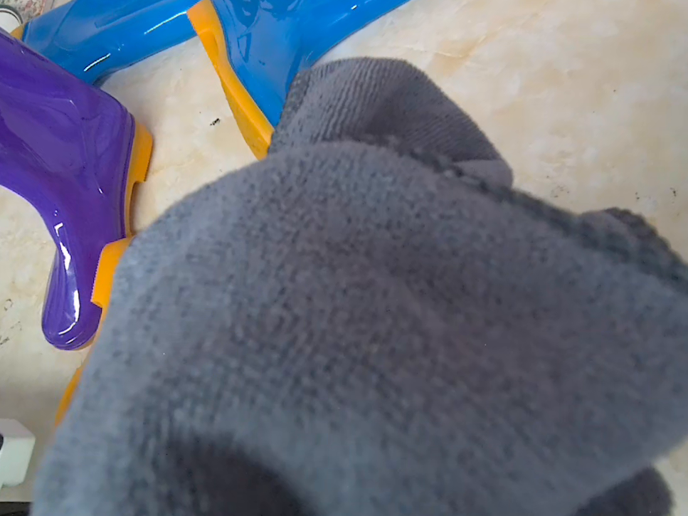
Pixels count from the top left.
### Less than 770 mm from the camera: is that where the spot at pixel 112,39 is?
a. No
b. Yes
b. Yes

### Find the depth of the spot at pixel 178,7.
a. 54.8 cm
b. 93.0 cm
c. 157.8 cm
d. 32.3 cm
a. 54.8 cm

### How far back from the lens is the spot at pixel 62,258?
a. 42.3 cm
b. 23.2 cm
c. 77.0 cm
a. 42.3 cm

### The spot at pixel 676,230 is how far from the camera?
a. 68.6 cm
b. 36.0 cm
b. 36.0 cm

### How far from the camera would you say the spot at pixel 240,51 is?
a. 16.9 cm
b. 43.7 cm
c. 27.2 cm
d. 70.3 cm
b. 43.7 cm

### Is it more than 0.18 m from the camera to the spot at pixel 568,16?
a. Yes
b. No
a. Yes

